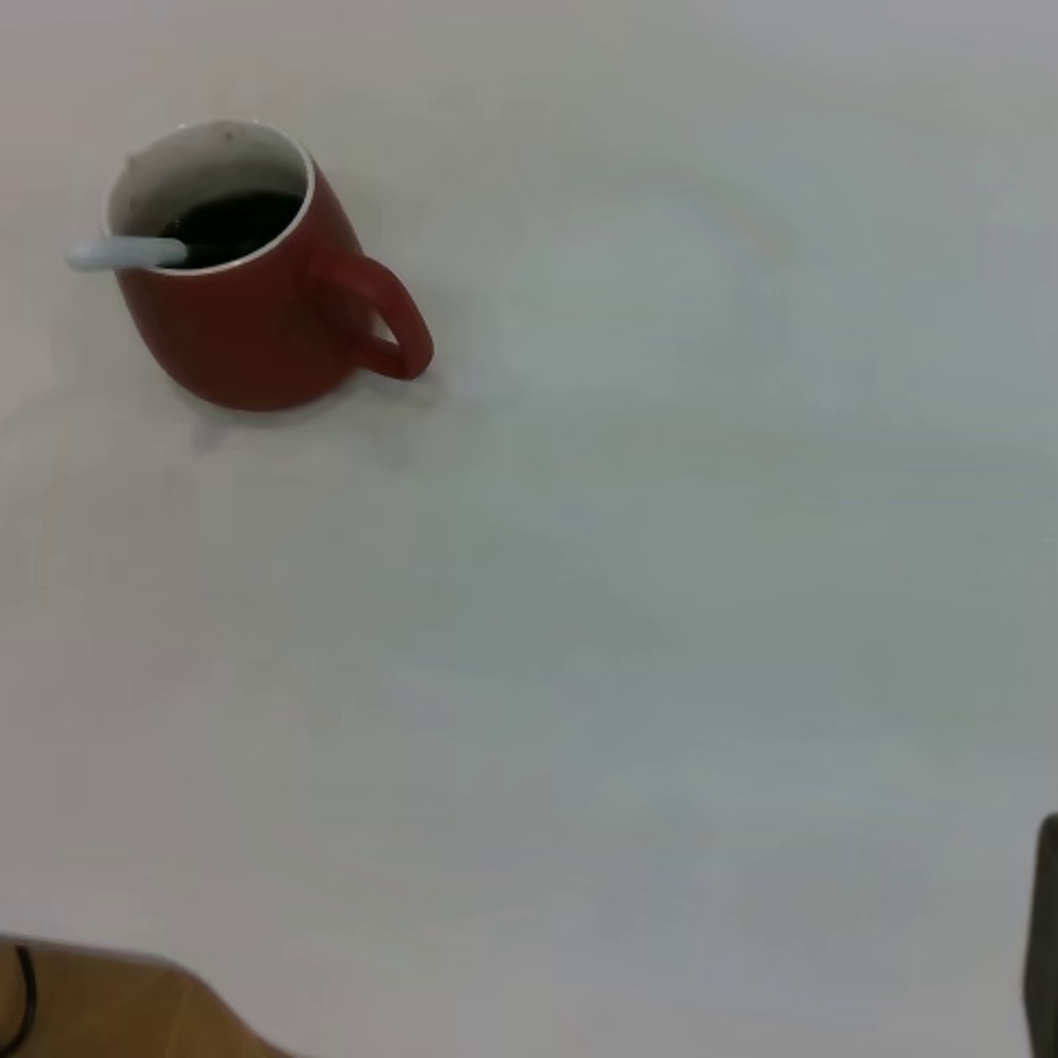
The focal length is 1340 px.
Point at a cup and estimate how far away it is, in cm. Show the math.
Position in the image: (256, 331)
Endpoints: (153, 352), (345, 215)
Apparent size = sqrt((345 - 153)^2 + (352 - 215)^2) = 236 px
Actual size: about 9.5 cm
Depth = focal length * actual size / apparent size = 1340 * 9.5 / 236 = 53.9 cm
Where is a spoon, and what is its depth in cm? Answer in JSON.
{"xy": [122, 254], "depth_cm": 49.1}
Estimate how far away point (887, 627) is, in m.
0.528
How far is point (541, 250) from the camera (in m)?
0.617
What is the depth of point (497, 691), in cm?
51.2
